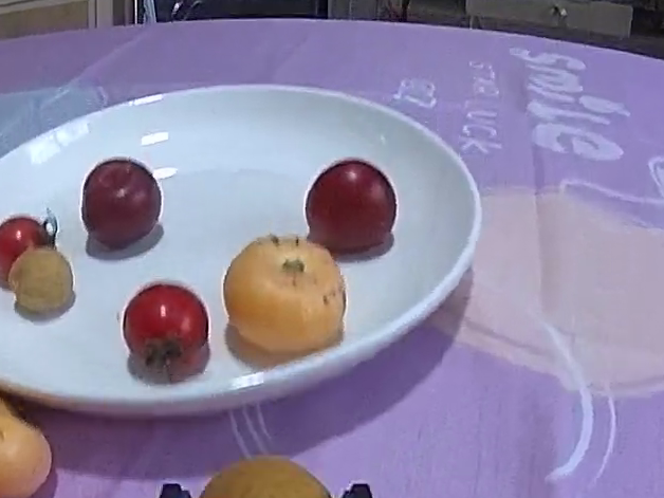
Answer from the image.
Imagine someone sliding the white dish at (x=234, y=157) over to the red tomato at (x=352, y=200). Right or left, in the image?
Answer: Right.
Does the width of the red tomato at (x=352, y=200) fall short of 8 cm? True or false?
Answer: True.
